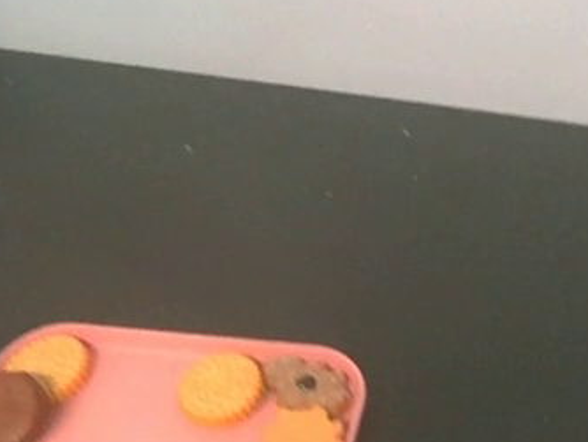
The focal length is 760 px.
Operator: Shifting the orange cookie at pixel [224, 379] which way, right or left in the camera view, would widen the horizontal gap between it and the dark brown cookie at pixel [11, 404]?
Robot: Right
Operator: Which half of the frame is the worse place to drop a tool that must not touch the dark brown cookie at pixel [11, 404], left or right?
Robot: Left
